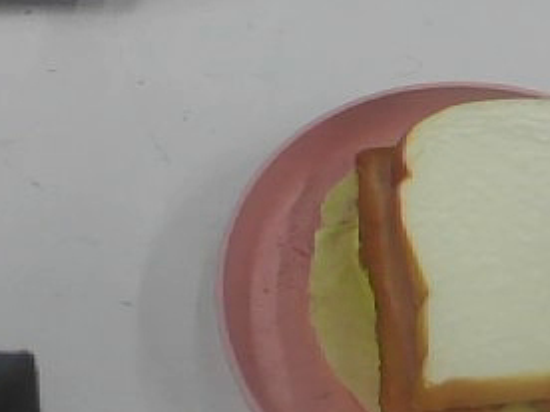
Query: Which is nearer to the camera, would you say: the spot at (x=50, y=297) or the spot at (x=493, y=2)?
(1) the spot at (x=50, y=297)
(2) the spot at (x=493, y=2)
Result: (1)
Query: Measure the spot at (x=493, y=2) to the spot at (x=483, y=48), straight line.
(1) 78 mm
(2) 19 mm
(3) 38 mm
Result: (3)
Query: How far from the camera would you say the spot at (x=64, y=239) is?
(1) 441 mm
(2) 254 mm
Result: (1)
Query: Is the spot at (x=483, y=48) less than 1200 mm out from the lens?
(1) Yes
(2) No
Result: (1)
